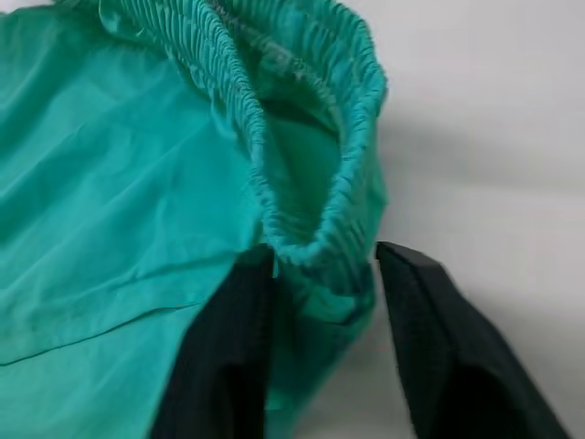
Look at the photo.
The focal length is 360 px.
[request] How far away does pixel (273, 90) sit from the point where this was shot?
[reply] approximately 12.8 cm
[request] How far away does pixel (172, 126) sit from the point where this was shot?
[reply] approximately 16.4 cm
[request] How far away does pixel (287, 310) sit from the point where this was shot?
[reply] approximately 8.2 cm
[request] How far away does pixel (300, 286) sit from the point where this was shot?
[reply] approximately 7.8 cm
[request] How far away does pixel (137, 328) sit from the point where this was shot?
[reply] approximately 12.3 cm
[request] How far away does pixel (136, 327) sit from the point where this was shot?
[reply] approximately 12.3 cm
